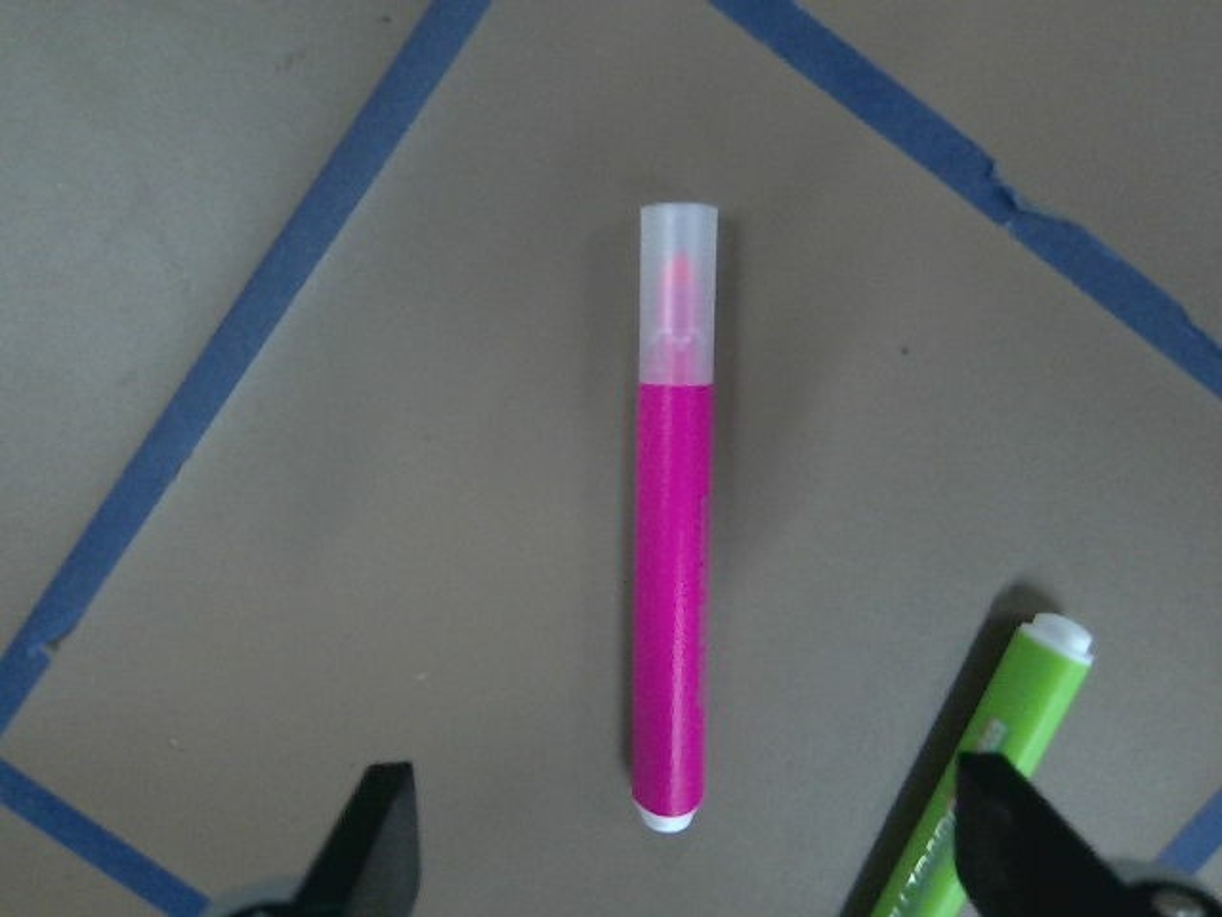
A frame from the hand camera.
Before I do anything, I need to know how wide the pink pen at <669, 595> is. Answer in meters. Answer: about 0.016 m
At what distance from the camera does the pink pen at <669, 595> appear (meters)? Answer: about 0.186 m
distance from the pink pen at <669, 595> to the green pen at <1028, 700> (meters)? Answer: about 0.078 m
